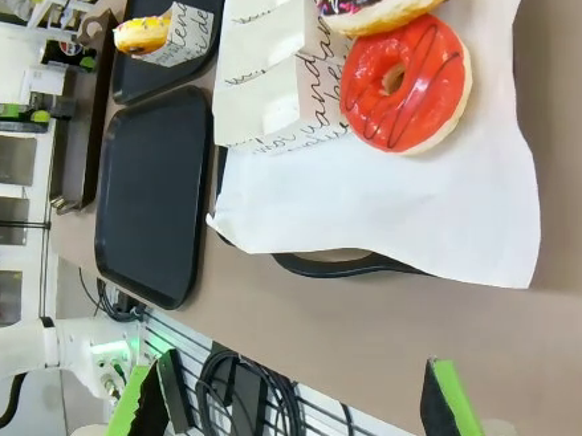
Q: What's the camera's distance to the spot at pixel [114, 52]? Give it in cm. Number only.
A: 81.0
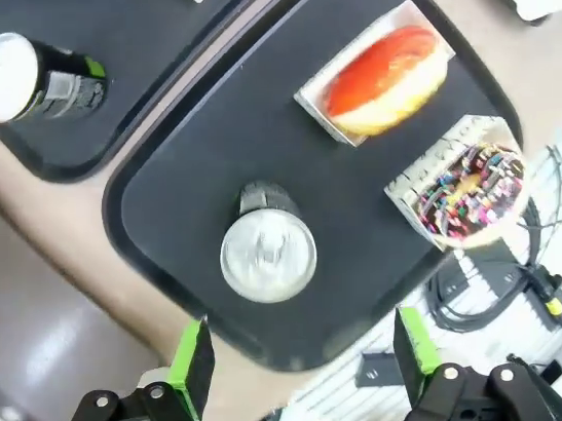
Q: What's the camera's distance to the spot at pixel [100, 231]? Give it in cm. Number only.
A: 30.4
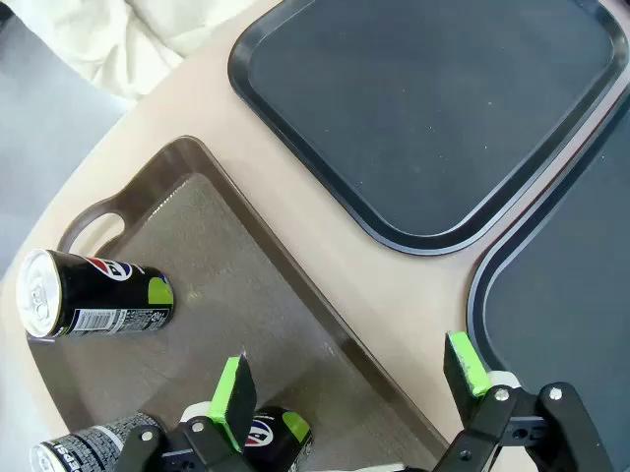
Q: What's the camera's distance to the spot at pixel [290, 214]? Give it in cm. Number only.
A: 26.0
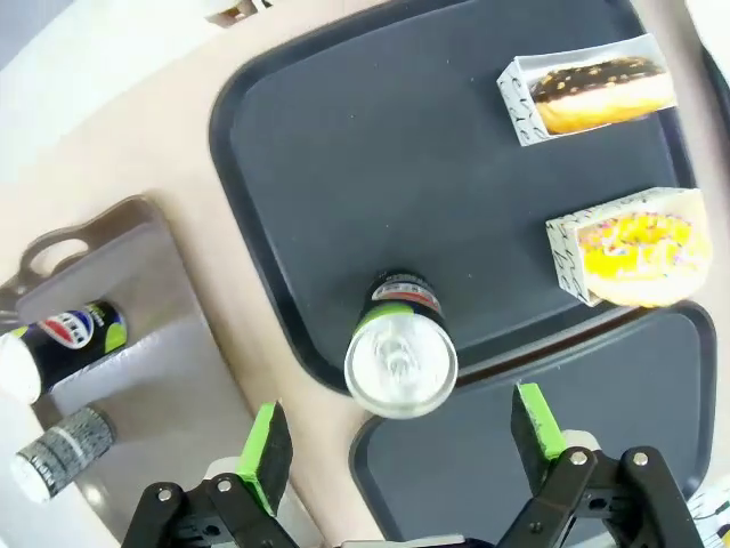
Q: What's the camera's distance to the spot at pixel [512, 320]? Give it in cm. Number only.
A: 29.1
